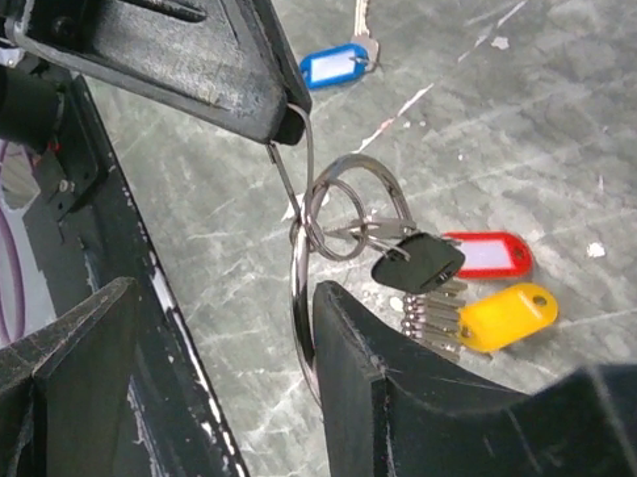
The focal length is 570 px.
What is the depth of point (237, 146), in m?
0.38
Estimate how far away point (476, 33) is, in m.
0.29
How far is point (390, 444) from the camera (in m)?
0.07
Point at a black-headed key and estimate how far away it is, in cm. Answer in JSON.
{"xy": [417, 267], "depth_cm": 16.8}
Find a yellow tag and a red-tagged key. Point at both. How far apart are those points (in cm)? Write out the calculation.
Yellow tag: pixel (510, 314), depth ≈ 24.2 cm
Red-tagged key: pixel (498, 254), depth ≈ 25.6 cm
Difference in the image plane ≈ 2.5 cm
Depth difference = 25.6 - 24.2 = 1.4 cm
Distance = √(difference in the image plane² + depth difference²) = √(2.5² + 1.4²) = 2.9 cm
